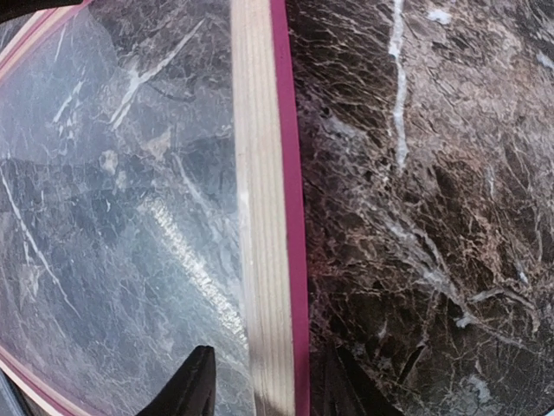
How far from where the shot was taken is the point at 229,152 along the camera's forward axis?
4.31 inches

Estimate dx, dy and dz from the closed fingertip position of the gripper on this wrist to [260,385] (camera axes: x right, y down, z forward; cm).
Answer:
(-0.3, 1.3, 0.2)

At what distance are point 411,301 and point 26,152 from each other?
0.873ft

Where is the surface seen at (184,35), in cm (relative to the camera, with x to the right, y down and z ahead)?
(-3.9, -8.1, 11.8)

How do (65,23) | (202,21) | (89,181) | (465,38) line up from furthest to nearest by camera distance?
(65,23), (89,181), (202,21), (465,38)

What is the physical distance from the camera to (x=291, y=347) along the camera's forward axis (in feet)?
0.293

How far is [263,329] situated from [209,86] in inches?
3.76

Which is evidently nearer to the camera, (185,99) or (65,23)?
(185,99)

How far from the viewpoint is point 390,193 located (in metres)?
0.089

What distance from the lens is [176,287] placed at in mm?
120

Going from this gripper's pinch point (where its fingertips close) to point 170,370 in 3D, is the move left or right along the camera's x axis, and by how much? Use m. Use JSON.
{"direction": "left", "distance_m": 0.047}

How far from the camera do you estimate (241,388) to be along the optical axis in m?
0.109

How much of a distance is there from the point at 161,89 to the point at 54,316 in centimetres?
17.1

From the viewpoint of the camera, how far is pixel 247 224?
0.101 metres

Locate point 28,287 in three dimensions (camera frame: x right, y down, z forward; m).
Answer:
(-0.196, 0.064, 0.180)

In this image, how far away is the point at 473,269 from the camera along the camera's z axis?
0.079m

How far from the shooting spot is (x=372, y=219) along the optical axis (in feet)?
0.300

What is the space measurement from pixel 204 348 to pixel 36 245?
17.0 centimetres

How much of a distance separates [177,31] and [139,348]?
6.21 inches

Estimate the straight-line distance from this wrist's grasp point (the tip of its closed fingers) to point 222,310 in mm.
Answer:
28

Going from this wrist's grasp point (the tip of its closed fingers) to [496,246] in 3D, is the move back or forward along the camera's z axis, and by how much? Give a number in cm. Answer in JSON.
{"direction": "back", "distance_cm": 1.8}

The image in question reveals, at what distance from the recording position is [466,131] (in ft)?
0.260

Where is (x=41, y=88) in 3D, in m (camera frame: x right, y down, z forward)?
(-0.179, -0.094, 0.173)

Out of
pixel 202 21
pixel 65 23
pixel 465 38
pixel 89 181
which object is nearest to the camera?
pixel 465 38

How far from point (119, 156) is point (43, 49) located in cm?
16.8

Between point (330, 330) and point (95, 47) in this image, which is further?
point (95, 47)
